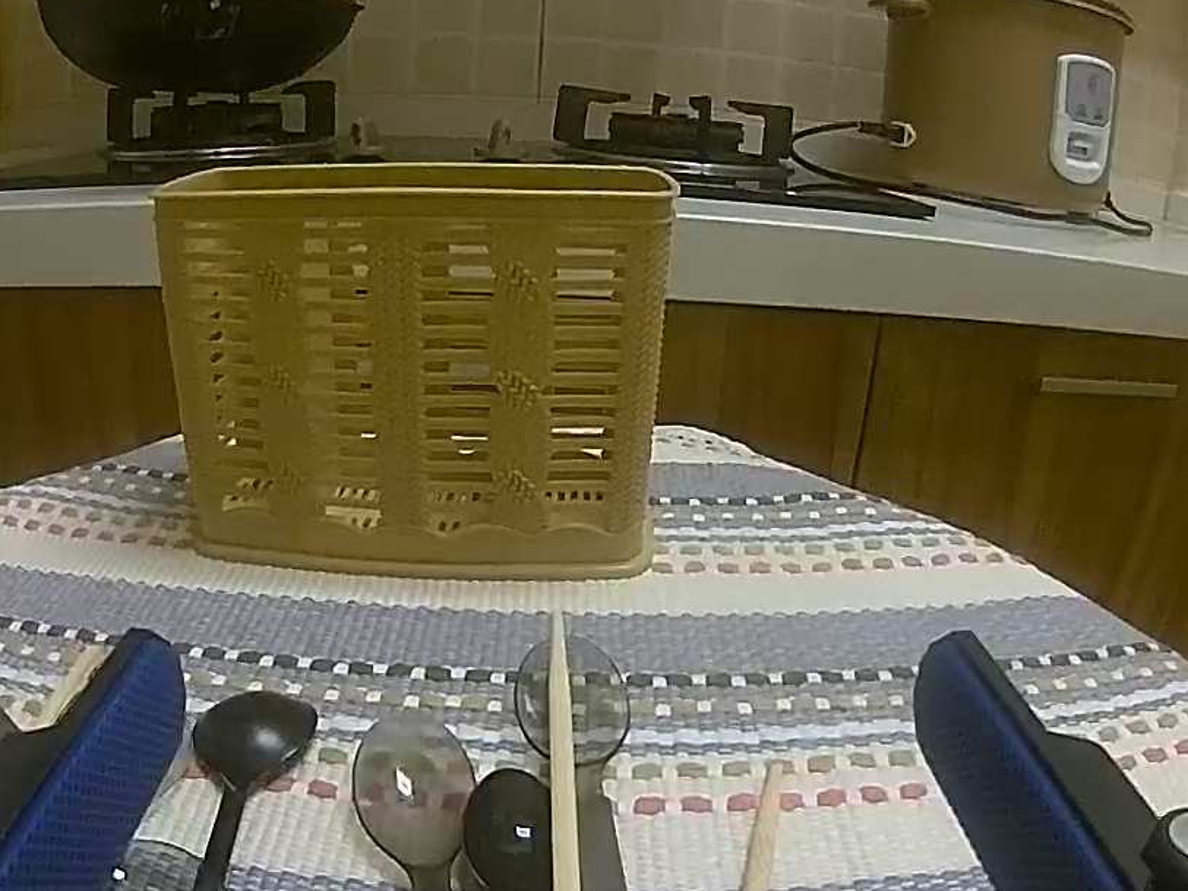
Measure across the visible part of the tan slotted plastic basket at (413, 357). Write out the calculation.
Physical size: about 18.1 cm
Opposite edges: (172, 364), (660, 372)
Apparent size = sqrt((660 - 172)^2 + (372 - 364)^2) = 488 px
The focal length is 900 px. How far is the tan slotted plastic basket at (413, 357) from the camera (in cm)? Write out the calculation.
Distance = focal length * physical size / apparent size = 900 * 18.1 / 488 = 33.4 cm
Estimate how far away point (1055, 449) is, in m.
0.605
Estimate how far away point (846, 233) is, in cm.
51.5
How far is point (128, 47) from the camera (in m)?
0.649
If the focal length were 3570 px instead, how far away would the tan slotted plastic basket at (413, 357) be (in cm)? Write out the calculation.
Distance = focal length * physical size / apparent size = 3570 * 18.1 / 488 = 132.4 cm
